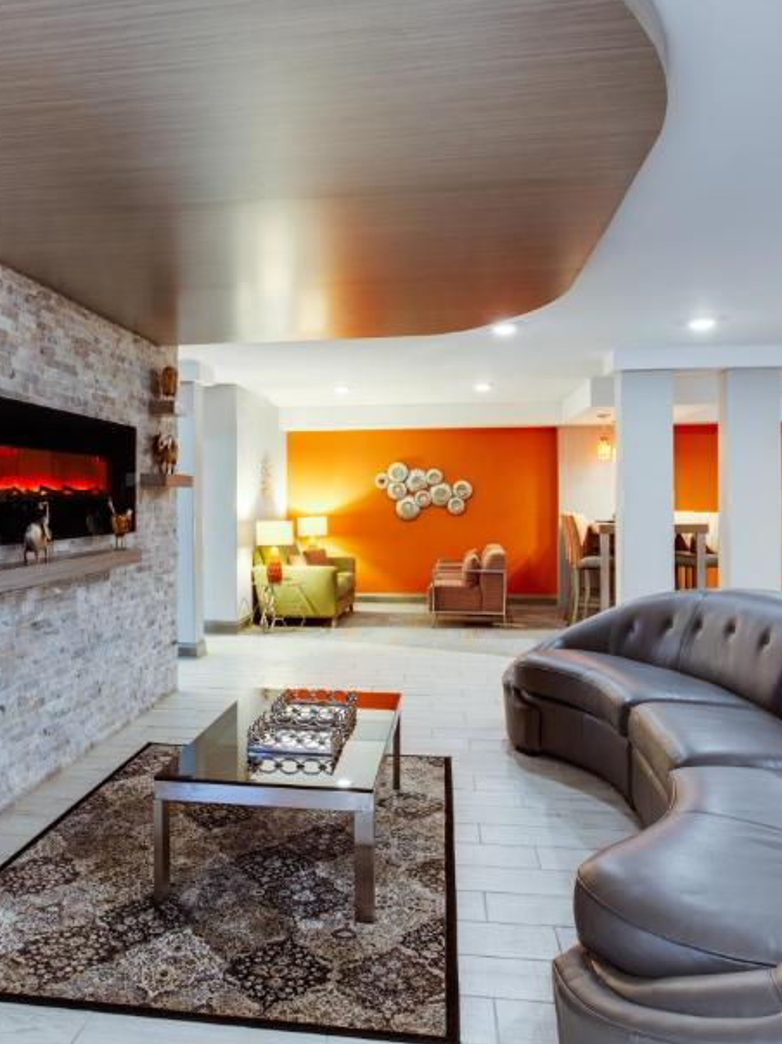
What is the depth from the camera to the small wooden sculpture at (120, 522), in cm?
475.0
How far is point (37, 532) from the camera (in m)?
3.814
